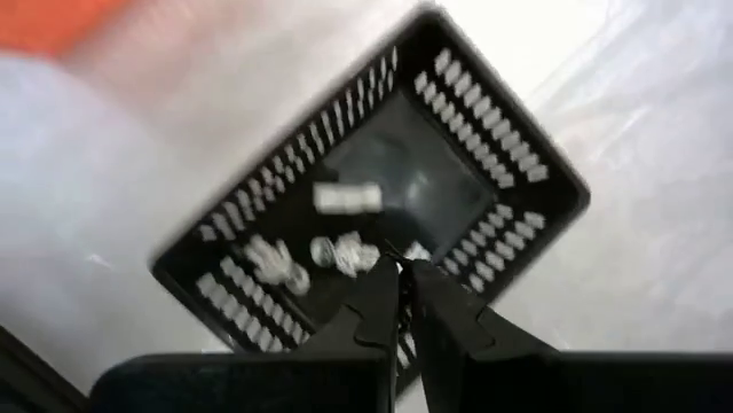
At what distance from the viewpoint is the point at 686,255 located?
0.236m

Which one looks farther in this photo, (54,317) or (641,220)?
(641,220)

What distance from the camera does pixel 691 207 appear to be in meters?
0.235

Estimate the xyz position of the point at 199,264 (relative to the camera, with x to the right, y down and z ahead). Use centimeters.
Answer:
(-7.1, 2.3, 15.5)

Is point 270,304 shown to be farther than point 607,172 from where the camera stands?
No

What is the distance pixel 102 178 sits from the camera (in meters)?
0.185

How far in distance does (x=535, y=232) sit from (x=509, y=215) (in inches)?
0.95

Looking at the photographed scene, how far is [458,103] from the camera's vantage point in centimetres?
17.8

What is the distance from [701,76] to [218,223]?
0.970ft

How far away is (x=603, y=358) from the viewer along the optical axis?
1.41 inches

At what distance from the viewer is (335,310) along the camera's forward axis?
19.7 cm

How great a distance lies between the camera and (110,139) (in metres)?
0.184

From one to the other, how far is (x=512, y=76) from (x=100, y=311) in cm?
25.6

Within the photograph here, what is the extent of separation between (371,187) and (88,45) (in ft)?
0.514

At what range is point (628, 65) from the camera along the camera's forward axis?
223 millimetres

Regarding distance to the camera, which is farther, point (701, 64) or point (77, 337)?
point (701, 64)

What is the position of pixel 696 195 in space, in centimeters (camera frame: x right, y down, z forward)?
(20.9, -0.9, 23.5)
